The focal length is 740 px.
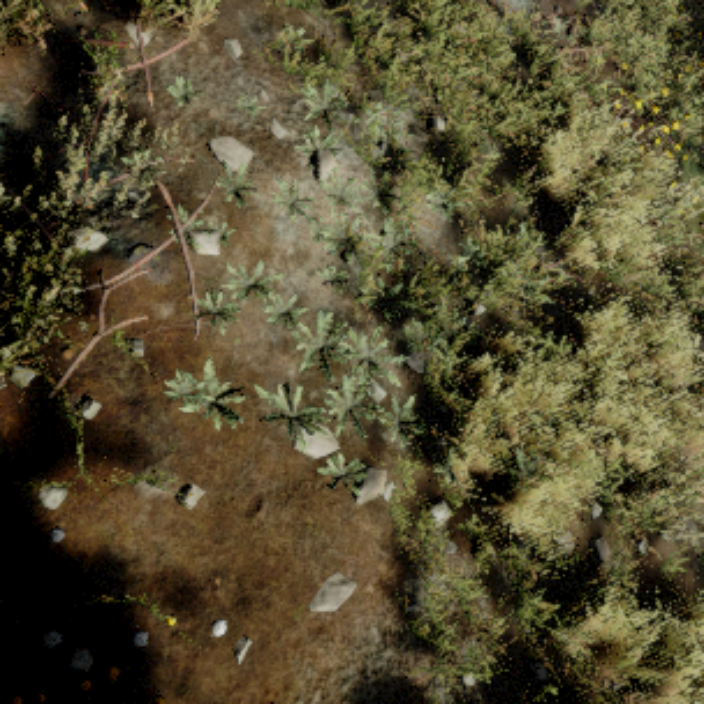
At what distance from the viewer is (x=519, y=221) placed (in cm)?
334

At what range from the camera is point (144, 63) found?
2.70m

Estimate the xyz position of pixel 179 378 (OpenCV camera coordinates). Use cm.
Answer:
(-55, 9, 232)

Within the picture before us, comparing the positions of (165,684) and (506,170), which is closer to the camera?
(165,684)

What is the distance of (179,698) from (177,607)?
0.24m

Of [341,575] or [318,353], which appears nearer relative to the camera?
[341,575]

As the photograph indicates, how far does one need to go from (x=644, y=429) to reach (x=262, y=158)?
1881 mm

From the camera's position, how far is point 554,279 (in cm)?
330

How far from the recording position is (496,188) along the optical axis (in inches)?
133

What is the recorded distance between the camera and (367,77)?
3.27 m

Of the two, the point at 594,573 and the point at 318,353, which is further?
the point at 594,573

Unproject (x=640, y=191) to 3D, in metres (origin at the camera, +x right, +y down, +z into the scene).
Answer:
(1.50, -0.84, 4.04)

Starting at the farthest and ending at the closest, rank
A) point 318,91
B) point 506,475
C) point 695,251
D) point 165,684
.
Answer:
point 695,251 → point 318,91 → point 506,475 → point 165,684

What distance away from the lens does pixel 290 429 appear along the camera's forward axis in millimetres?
2452

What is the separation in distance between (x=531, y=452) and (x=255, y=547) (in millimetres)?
1175

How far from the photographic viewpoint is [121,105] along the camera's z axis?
8.63 ft

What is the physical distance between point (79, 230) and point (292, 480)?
1.06m

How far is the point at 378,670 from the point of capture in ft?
7.70

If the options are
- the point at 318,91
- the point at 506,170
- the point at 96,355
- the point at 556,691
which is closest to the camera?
the point at 96,355

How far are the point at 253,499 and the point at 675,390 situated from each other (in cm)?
219

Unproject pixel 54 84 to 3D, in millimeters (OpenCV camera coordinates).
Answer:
(-1045, -932, 2538)

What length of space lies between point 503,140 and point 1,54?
216 centimetres

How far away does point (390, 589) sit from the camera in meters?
2.47
